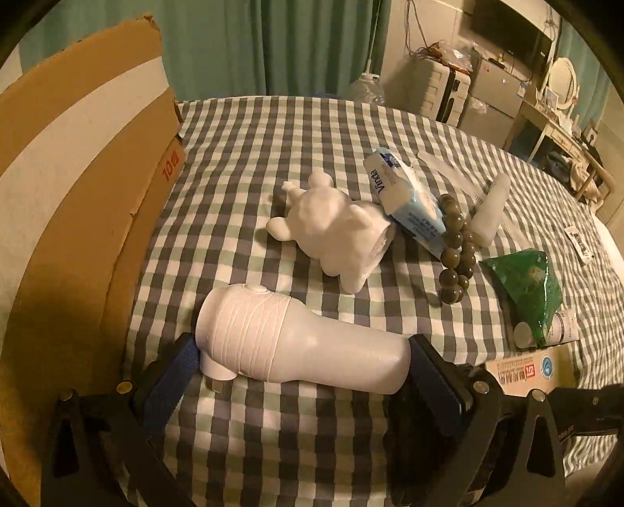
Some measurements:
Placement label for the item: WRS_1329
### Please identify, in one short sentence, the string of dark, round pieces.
It appears to be a beaded bracelet.

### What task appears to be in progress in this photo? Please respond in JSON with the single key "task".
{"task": "gripping an object on a cloth-covered surface"}

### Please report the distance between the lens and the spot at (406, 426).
about 9.9 cm

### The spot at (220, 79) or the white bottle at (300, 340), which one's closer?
the white bottle at (300, 340)

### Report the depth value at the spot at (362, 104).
about 25.2 cm

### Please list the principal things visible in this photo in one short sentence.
The view includes a cardboard box, a checkered cloth, white figure-like objects, a blue-and-white package, dark beads, a green packet, a white tube, a curtain and a screen on the wall.

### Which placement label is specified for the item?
The label is WRS_1329.

